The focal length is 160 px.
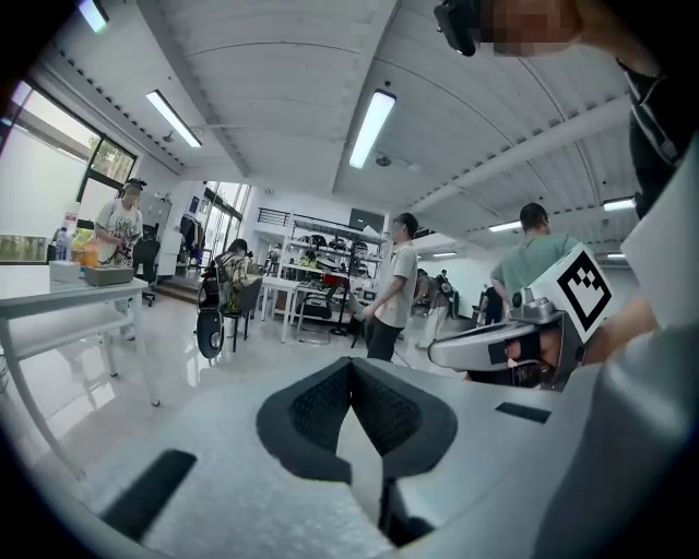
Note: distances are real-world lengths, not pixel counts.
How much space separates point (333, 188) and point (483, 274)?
16.508 ft

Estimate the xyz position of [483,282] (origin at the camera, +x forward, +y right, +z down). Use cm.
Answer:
(432.6, 422.8, 20.9)

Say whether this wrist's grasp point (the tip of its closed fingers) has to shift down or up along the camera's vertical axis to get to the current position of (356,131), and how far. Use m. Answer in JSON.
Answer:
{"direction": "up", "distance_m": 1.908}

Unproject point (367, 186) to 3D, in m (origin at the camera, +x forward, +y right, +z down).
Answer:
(3.173, 0.405, -1.861)

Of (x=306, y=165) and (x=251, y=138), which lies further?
(x=306, y=165)

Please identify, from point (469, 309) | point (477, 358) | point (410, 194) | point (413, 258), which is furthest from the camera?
point (469, 309)

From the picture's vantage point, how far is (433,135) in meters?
1.563

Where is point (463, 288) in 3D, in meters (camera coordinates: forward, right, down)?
(4.957, 3.938, 0.451)

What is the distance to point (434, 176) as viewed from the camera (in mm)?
2349

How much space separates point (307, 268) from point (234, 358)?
1.836m

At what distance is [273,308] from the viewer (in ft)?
9.242

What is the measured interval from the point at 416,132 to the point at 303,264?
2.674m

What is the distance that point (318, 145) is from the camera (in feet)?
7.119

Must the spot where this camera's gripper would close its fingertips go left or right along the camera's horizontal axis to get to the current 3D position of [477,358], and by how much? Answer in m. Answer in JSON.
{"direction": "right", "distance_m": 0.109}

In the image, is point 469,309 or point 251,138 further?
point 469,309

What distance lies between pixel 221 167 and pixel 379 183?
3.540m

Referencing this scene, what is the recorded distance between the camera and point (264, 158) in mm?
2587

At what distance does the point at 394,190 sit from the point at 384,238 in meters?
1.055

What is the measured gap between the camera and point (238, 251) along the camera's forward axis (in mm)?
1546

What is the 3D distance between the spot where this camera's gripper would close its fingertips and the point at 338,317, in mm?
3151

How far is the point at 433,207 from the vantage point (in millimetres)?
3406

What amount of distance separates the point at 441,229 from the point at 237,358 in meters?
4.928

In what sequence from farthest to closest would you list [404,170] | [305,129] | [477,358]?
[404,170] > [305,129] > [477,358]

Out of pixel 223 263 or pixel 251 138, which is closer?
pixel 223 263

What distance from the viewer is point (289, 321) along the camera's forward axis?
286.0 cm

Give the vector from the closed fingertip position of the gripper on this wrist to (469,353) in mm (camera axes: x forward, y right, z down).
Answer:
(13, 103, 18)

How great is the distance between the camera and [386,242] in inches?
137.49
